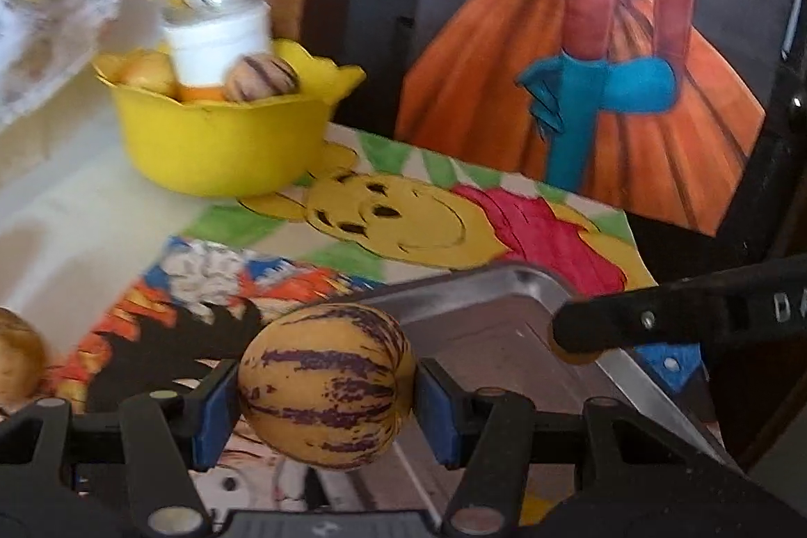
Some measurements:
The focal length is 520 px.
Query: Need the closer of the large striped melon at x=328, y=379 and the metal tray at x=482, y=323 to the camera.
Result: Going with the large striped melon.
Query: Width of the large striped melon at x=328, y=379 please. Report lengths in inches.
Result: Something like 2 in.
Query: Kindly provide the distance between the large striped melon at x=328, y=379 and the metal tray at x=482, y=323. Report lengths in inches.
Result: About 8 in.
